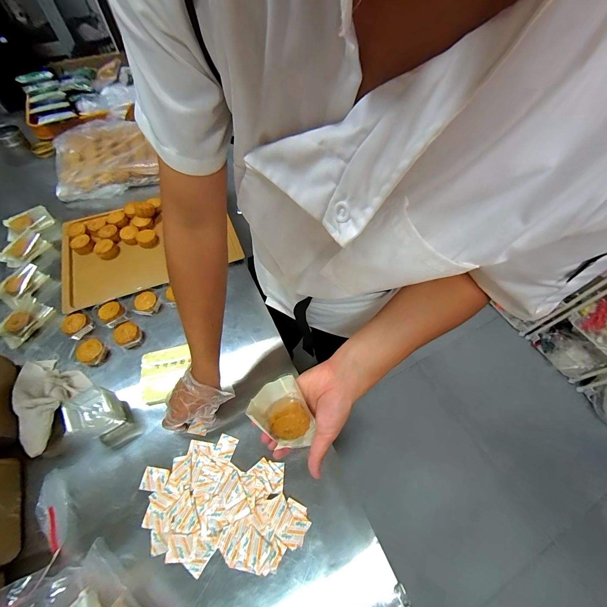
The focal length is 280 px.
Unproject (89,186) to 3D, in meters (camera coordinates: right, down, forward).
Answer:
(-0.652, -0.357, 0.854)

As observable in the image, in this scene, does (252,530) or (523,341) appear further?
(523,341)

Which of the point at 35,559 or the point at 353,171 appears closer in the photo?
the point at 353,171

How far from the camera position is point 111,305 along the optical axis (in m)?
0.62

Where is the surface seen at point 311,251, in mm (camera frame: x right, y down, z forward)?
(10, -65, 355)

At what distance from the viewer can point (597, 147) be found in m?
0.17

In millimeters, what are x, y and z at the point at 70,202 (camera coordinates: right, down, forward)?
(-696, -302, 835)

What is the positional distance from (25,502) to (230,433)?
0.34 metres

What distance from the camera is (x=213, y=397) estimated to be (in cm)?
46.2

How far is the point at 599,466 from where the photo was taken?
4.362 feet

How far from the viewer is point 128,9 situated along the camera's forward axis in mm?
211

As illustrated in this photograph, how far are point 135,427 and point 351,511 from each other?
430 mm

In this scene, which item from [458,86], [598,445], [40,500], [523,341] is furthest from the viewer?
[523,341]

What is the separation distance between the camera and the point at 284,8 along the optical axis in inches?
6.51

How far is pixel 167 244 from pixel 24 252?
626 mm

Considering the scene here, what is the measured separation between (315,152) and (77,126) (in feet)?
3.98

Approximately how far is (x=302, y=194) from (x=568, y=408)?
82.84 inches

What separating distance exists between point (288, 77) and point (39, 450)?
2.207 ft

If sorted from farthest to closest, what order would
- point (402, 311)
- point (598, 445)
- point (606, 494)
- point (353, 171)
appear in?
1. point (598, 445)
2. point (606, 494)
3. point (402, 311)
4. point (353, 171)

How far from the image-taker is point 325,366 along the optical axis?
35.4 centimetres

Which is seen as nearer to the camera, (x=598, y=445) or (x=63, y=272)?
(x=63, y=272)

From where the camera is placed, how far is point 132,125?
98.1 centimetres

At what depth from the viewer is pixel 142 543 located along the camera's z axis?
0.47 m
